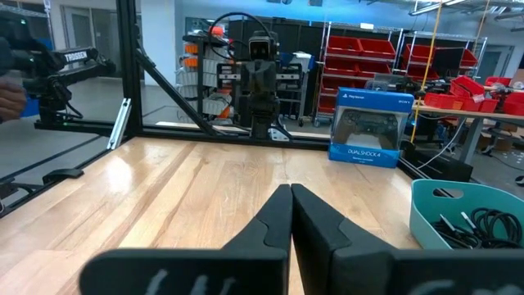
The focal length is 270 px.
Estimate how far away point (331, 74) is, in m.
3.59
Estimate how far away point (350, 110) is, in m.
0.64
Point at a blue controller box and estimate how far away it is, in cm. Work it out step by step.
Position in the image: (372, 111)
Opposite edges: (365, 163), (375, 91)
Apparent size = sqrt((375 - 365)^2 + (163 - 91)^2) = 73 px
Physical size ≈ 17.7 cm
Distance from the camera = focal length * physical size / apparent size = 270 * 17.7 / 73 = 65.5 cm
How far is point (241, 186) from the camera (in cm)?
51.0
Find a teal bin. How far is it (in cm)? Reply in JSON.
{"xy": [481, 196], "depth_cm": 40.3}
